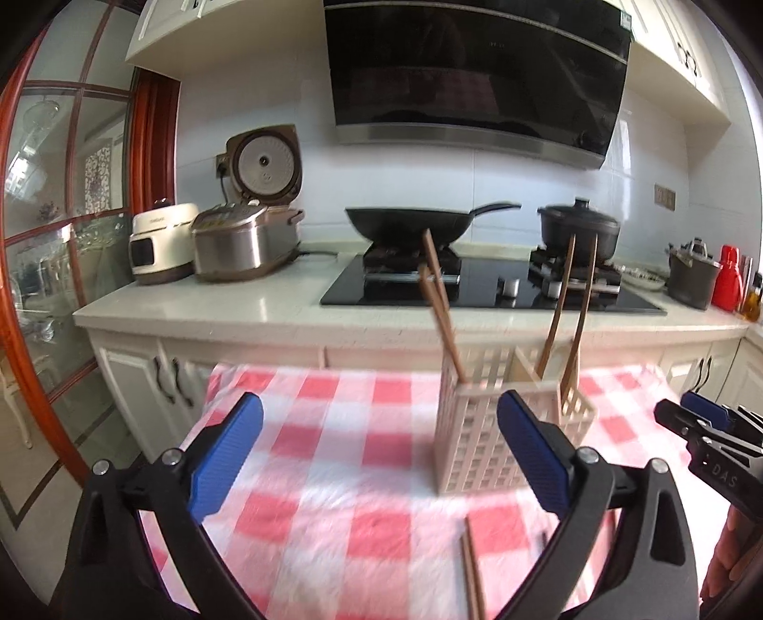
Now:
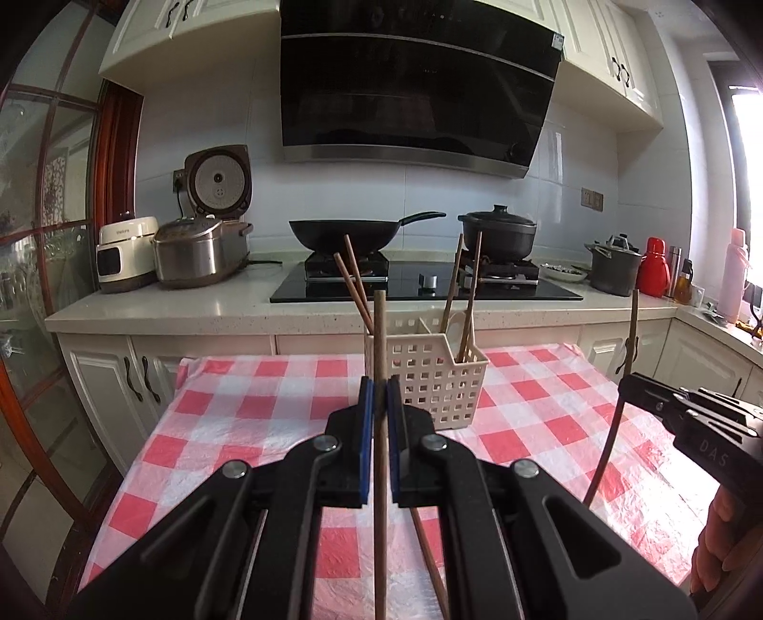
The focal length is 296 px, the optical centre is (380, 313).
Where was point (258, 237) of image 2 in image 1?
[310, 225]
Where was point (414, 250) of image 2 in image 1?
[483, 244]
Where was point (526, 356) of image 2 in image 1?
[611, 382]
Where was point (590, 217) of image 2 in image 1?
[662, 217]
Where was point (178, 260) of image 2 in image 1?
[217, 251]
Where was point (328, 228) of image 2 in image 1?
[390, 219]
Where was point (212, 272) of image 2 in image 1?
[256, 265]
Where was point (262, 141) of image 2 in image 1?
[312, 121]
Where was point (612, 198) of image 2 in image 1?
[683, 197]
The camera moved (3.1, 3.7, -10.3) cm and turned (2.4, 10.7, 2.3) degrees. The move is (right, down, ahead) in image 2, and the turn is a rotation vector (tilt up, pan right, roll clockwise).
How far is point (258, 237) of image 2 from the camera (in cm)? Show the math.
In image 1: (310, 225)
Lens distortion: too large to triangulate
Depth: about 103.9 cm
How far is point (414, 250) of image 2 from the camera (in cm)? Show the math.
In image 1: (483, 244)
Lens distortion: small
With the camera's turn undone = (483, 244) rotated by (-2.4, -10.7, -2.3) degrees = (421, 257)
Shift in x = 421 - 414 = 7 px, too small to triangulate
Depth: about 113.6 cm
